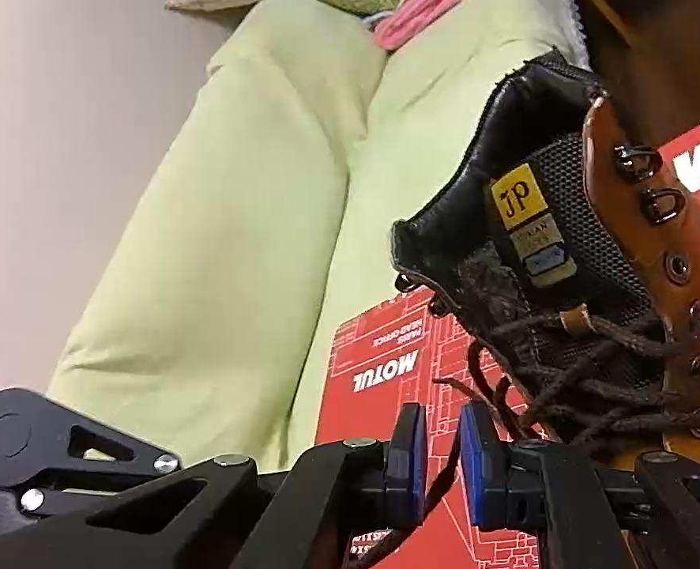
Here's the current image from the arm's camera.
In this picture, how far from the camera is the spot at pixel (363, 382)?

54.3 cm

Given 10 cm, is the spot at pixel (513, 301) nearer the camera than that?

no

Between the spot at pixel (134, 315) and the spot at pixel (54, 113), which is nearer the lens?

the spot at pixel (134, 315)

From this vantage point, how far off is the spot at pixel (152, 539)?

6.7 cm

I'm wondering how far the spot at pixel (134, 315) is from the spot at pixel (152, 539).

107.1 cm

